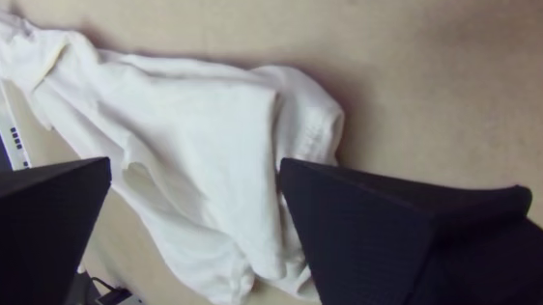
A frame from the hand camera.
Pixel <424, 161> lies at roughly 0.151 metres from the camera.
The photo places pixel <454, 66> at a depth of 0.124 metres.
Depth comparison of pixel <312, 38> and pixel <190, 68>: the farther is pixel <190, 68>.
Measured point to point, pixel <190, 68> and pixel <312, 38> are 0.086 metres apart.
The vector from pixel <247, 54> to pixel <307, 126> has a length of 0.057 metres.
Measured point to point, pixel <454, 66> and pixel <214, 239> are 0.188 metres apart.
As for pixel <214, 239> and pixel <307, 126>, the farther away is pixel <214, 239>.
